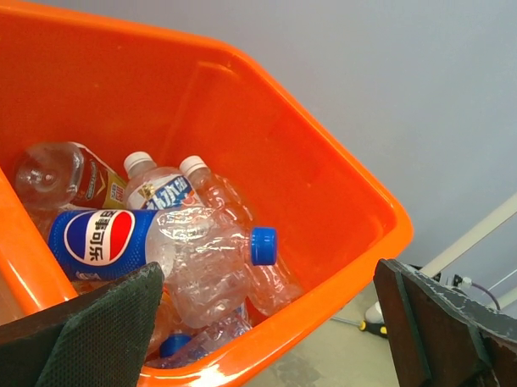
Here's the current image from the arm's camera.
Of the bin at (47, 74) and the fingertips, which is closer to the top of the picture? the bin at (47, 74)
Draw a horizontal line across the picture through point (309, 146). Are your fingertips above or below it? below
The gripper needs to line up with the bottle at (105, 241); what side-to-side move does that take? left by 12.9 centimetres
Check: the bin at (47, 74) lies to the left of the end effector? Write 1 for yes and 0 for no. 1
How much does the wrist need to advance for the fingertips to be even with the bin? 19.1 centimetres
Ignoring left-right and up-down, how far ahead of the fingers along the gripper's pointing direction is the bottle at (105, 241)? 7.6 centimetres
